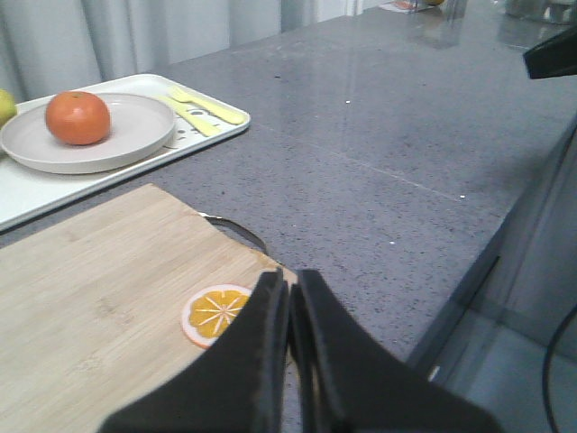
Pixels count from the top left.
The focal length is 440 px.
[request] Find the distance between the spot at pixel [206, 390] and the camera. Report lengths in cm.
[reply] 6.5cm
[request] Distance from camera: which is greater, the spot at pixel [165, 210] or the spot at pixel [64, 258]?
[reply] the spot at pixel [165, 210]
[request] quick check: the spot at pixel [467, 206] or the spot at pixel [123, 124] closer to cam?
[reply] the spot at pixel [467, 206]
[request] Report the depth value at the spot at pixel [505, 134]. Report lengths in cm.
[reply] 60.5cm
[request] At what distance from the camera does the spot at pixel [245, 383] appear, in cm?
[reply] 6.7cm
